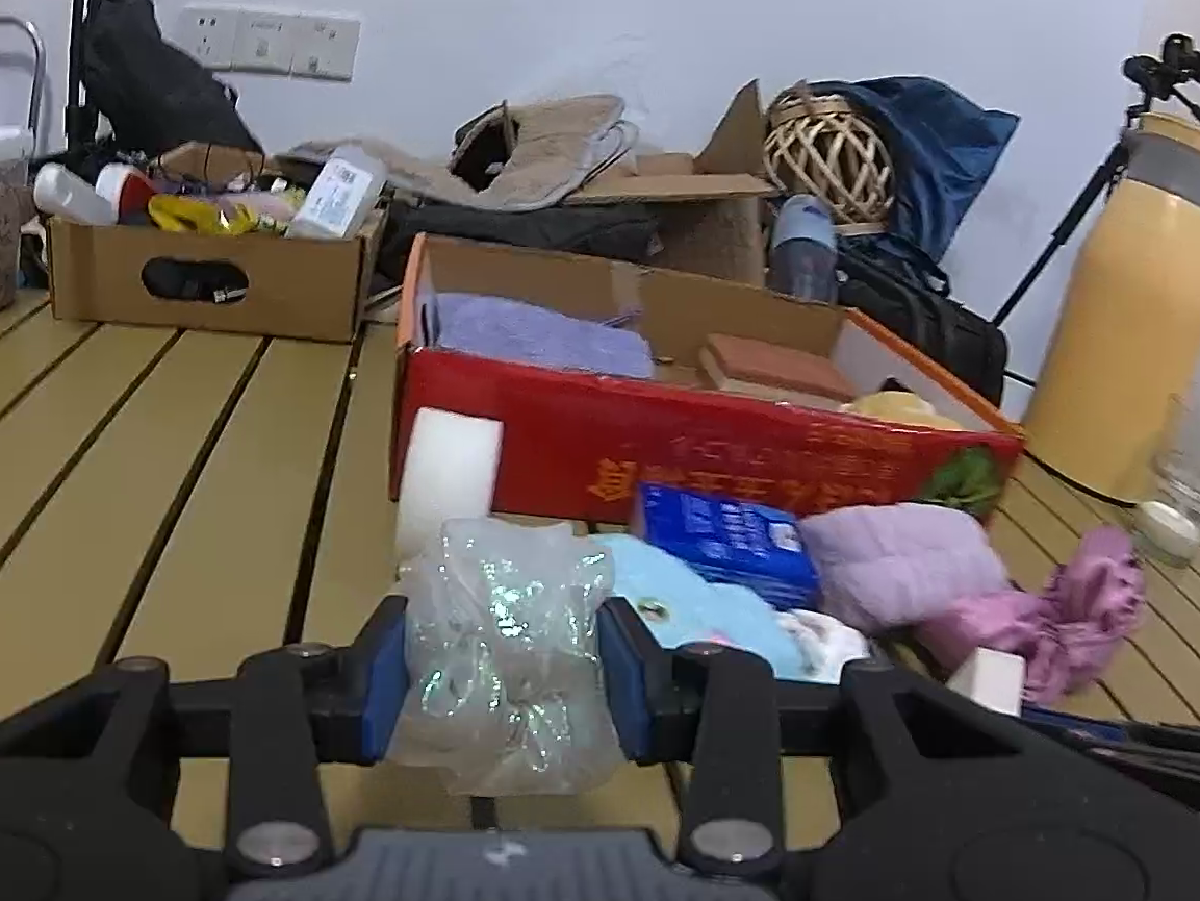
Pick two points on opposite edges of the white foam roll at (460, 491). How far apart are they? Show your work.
Physical size ≈ 3.0 cm
Edges: (401, 482), (492, 497)
Apparent size = √((492 - 401)² + (497 - 482)²) = 92 px
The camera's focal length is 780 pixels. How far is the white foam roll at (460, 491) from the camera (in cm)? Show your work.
Distance from the camera = focal length · physical size / apparent size = 780 · 3.0 / 92 = 25.4 cm
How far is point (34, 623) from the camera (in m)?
0.219
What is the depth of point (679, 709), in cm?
9.8
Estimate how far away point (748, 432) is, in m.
0.323
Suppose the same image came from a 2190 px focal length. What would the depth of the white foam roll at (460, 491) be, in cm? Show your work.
Distance from the camera = focal length · physical size / apparent size = 2190 · 3.0 / 92 = 71.4 cm
